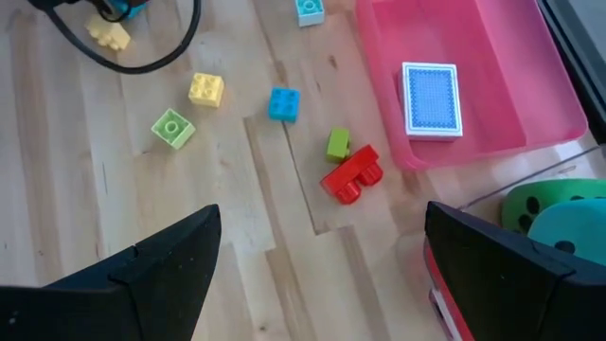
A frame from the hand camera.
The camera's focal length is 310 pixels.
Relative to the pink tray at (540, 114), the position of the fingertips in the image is lower.
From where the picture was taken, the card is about 355 mm away.
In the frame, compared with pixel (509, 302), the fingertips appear higher.
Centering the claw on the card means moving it 138 mm to the right and 5 mm up.
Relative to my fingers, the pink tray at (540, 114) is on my right.
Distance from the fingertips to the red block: 214 mm.
